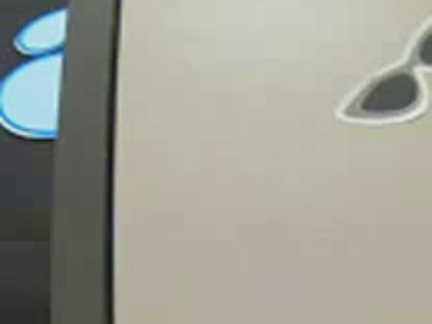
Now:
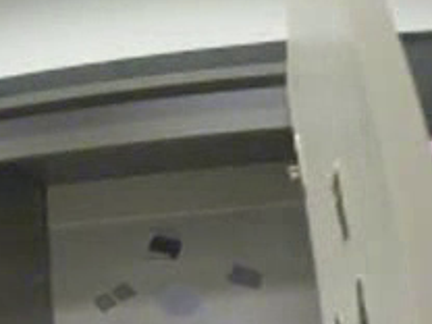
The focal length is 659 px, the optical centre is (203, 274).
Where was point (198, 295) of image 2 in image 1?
hidden
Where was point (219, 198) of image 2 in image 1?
hidden
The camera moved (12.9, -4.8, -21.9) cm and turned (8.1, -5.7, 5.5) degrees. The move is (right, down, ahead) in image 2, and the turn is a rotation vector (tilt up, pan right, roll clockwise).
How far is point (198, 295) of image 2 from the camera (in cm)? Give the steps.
In image 1: hidden, so can't triangulate
Depth ≈ 101.1 cm
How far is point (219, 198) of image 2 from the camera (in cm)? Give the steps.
In image 1: hidden, so can't triangulate
Depth ≈ 103.2 cm
